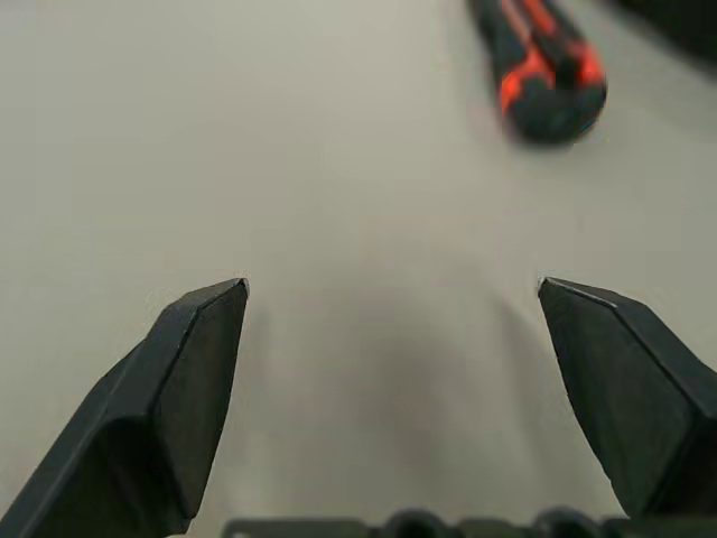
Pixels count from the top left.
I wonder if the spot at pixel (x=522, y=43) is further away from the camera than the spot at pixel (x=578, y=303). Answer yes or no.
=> yes
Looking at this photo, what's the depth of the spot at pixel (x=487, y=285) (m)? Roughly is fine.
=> 0.14
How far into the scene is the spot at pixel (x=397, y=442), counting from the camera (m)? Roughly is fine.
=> 0.11
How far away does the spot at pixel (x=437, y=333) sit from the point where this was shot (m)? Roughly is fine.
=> 0.13
